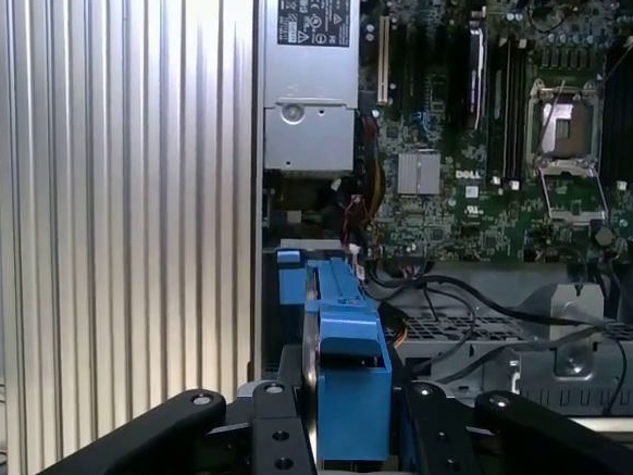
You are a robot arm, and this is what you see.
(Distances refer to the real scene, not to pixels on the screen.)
> how far the spot at (x=97, y=44) from the spot at (x=557, y=228)
around 52.8 cm
> how far the spot at (x=260, y=279) from the spot at (x=39, y=407)
around 35.8 cm
> how far the spot at (x=59, y=247) from the spot at (x=156, y=10)
around 27.5 cm
> how far away is the spot at (x=382, y=400) from the camera in this shot
around 12.3 cm
> Of the spot at (x=557, y=228) and the spot at (x=260, y=279), which has the smaller depth?
the spot at (x=260, y=279)
> How far off is the spot at (x=97, y=44) from whoever took this picture?
around 44.6 cm
> Is the spot at (x=39, y=407) more than 60 cm from where the picture was taken? (Y/N)
N
> What's the depth of the spot at (x=59, y=247) in this frame?
around 45.8 cm
